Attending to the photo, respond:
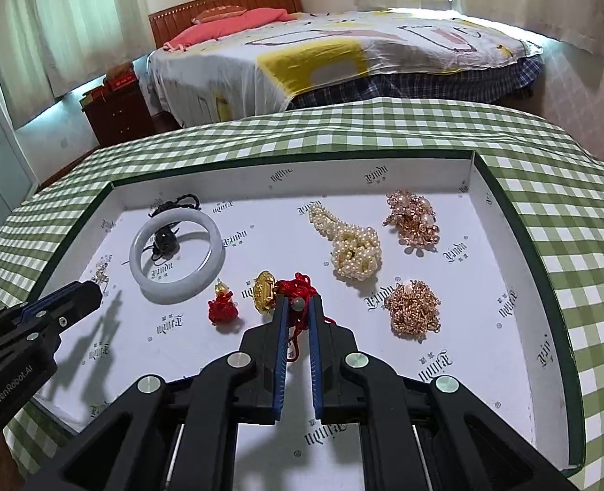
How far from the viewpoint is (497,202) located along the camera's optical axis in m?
0.151

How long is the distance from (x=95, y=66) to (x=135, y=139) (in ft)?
2.428

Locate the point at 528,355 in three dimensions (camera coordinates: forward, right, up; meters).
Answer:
(0.106, 0.115, -0.057)

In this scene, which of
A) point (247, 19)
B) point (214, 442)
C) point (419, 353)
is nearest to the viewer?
point (214, 442)

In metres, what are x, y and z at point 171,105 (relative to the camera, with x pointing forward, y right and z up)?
(1.336, -0.714, 0.756)

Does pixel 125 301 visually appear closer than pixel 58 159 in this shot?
Yes

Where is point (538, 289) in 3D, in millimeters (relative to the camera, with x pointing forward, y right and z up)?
(107, 117, -23)

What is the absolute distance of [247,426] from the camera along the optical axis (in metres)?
0.115

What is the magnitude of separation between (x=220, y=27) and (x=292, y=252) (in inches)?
80.61

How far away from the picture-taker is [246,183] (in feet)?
0.735

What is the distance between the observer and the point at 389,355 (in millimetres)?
130

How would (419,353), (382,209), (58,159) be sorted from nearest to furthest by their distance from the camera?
(419,353)
(382,209)
(58,159)

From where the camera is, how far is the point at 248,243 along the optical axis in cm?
19.8

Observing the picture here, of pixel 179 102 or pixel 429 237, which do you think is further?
pixel 179 102

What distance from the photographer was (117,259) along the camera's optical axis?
0.208 metres

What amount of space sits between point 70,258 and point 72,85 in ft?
7.487

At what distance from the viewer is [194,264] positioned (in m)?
0.191

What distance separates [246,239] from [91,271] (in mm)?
148

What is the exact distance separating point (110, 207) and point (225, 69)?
0.420 metres

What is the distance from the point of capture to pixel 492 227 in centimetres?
15.9

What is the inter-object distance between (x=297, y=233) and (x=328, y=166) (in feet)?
0.183

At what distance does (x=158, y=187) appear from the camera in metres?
0.236

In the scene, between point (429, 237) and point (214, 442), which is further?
point (429, 237)
